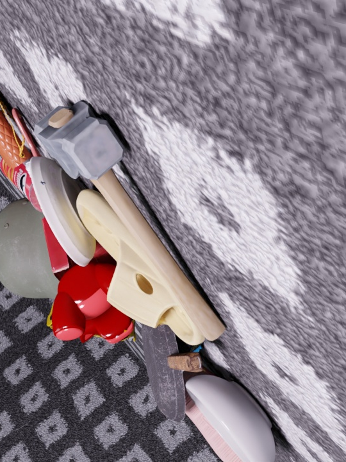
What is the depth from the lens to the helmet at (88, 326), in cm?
135.8
